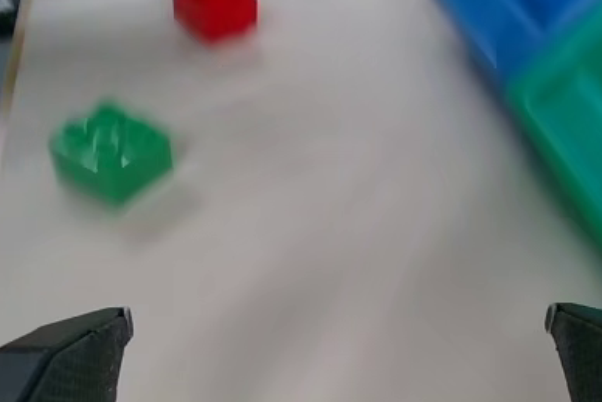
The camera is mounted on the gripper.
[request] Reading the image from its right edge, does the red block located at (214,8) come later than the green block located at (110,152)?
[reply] No
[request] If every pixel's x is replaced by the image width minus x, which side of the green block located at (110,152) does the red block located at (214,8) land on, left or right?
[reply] Left
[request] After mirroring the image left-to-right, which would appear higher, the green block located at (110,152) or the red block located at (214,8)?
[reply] The red block
